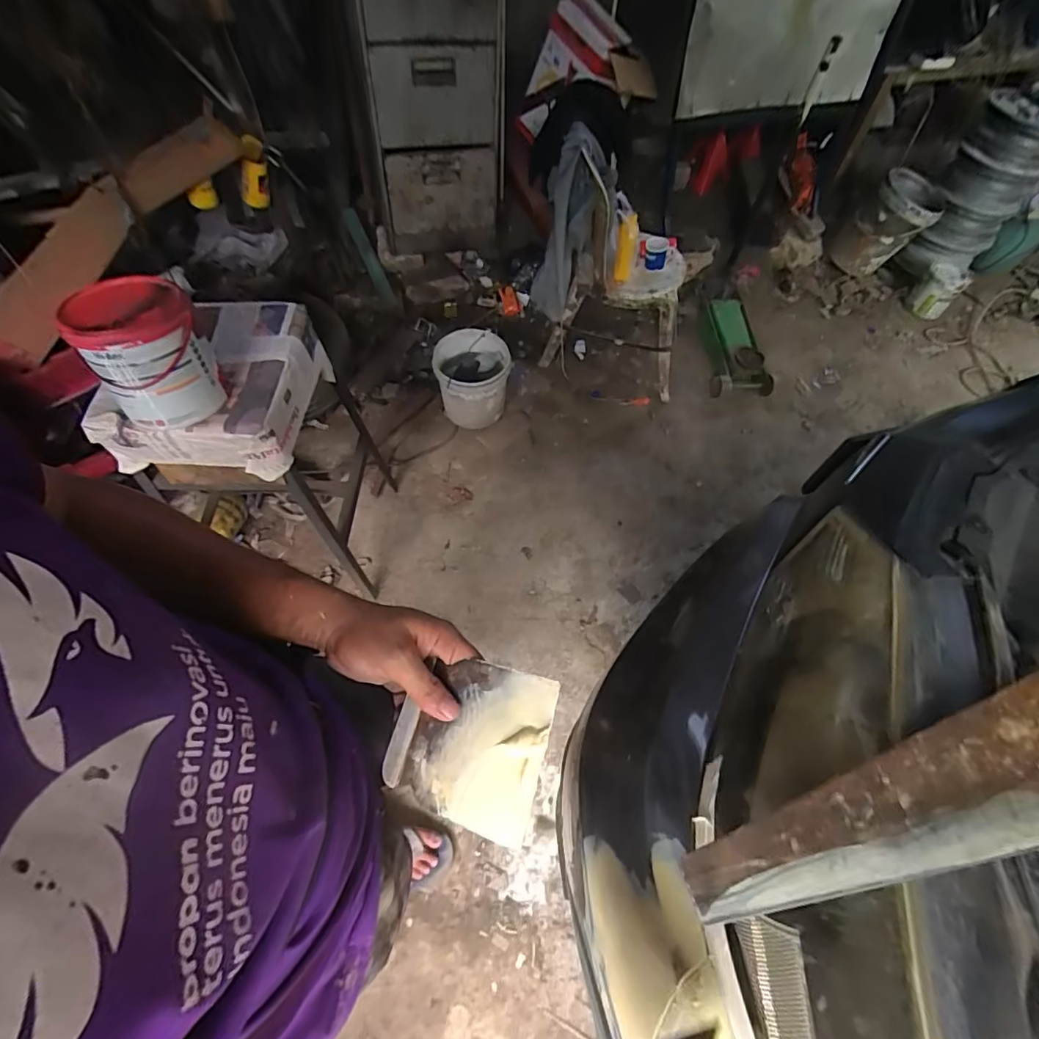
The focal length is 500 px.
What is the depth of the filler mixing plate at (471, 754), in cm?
38.7
